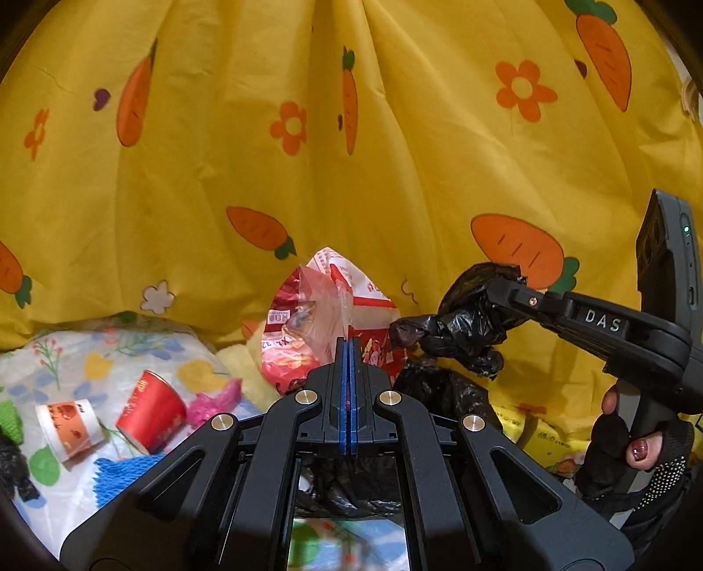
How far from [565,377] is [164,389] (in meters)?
0.560

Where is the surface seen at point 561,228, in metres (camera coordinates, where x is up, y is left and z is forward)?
(0.062, -0.256, 0.241)

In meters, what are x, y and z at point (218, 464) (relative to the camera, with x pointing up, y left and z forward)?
(-0.046, 0.032, 0.049)

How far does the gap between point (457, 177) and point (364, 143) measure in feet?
0.454

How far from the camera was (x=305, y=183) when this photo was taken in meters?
0.420

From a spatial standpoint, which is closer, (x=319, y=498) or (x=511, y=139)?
(x=319, y=498)

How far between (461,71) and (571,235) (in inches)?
9.61

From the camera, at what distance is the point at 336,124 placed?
1.377ft

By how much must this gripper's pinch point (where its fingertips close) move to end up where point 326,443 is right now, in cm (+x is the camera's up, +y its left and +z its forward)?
(-1.2, 0.6, -6.5)

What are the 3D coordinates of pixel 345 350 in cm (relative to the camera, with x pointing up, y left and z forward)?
(-3.1, 0.1, 11.4)

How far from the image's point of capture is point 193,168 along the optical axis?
0.397m

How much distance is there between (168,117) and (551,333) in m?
0.674

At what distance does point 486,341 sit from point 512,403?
0.970 ft

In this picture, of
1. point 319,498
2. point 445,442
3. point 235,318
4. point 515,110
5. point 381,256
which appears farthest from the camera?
point 235,318

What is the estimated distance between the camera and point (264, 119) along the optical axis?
0.343m

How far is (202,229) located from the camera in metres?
0.441

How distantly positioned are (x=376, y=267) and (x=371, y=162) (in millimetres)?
193

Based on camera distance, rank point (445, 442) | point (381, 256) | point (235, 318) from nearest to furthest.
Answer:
point (445, 442) < point (381, 256) < point (235, 318)

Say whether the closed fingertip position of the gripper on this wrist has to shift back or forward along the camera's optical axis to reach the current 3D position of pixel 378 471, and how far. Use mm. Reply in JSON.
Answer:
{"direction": "forward", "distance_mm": 68}

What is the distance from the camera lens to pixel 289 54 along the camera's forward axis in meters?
0.297

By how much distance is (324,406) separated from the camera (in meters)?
0.081

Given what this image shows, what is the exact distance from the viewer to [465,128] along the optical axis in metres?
0.258

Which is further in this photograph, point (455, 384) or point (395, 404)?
point (455, 384)

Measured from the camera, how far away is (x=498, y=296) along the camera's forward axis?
0.547 ft

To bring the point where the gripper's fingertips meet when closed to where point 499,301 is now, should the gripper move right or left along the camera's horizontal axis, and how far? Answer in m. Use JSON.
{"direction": "right", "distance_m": 0.106}

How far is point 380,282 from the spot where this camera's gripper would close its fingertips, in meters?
0.362

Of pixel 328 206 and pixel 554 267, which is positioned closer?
pixel 554 267
